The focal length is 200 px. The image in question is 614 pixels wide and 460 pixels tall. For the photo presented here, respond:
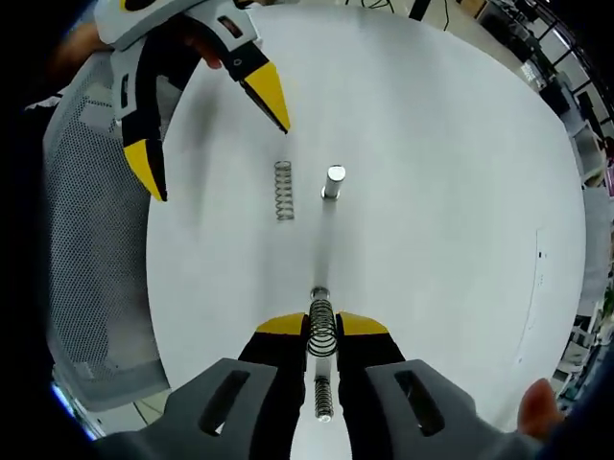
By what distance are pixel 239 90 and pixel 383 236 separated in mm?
227

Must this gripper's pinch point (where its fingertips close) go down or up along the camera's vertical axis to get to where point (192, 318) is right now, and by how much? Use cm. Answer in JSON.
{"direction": "down", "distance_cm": 3.1}

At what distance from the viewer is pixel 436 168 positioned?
0.596ft

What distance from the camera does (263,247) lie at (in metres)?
0.173

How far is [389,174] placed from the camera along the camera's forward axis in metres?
0.180

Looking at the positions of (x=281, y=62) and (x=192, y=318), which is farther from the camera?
(x=281, y=62)

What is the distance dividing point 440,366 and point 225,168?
0.323m

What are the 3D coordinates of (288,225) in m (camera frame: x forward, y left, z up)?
(0.175, 0.022, 0.002)

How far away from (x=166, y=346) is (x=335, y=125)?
313 millimetres

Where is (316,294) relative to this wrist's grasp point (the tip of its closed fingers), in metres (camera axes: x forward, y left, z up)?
(0.041, 0.002, 0.005)

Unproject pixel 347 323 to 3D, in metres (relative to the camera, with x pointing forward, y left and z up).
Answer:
(0.093, -0.017, -0.048)

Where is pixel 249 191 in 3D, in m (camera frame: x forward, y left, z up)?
(0.178, 0.059, 0.034)

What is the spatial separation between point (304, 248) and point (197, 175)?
5.21 inches

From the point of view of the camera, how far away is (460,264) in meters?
0.173

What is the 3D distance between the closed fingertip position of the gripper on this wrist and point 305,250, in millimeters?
65

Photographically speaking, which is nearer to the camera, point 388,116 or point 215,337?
point 215,337

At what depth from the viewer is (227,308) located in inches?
6.63

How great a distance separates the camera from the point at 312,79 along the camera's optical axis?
0.190m

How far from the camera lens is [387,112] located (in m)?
0.187

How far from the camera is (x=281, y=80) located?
0.190 metres

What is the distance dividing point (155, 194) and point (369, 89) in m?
0.235

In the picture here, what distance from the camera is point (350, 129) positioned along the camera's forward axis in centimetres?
18.4

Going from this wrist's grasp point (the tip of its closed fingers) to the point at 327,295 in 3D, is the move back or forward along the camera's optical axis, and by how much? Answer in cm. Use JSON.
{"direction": "forward", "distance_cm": 4.3}

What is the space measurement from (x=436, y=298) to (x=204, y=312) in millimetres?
231
